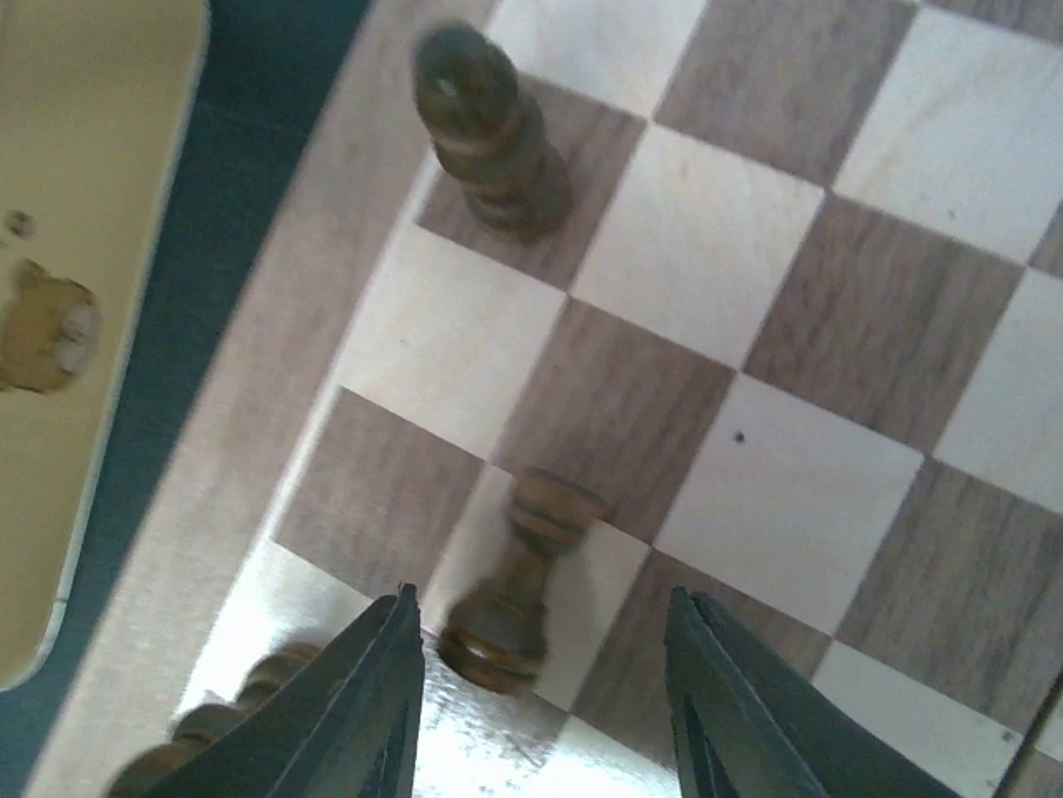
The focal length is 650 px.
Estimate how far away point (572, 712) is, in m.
0.105
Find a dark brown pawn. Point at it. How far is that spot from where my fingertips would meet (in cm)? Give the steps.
Where the fingertips would meet: pixel (543, 627), depth: about 9.6 cm
Dark brown pawn: pixel (485, 123), depth: about 7.3 cm
Ahead = object depth - fingertip depth = 7.3 - 9.6 = -2.3 cm
Right of the fingertips: about -0.7 cm
Down from the fingertips: about -6.5 cm
Distance = sqrt(ahead^2 + right^2 + down^2) = sqrt((-2.3)^2 + (-0.7)^2 + (-6.5)^2) = 6.9 cm
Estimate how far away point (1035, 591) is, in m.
0.092
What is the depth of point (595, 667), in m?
0.104
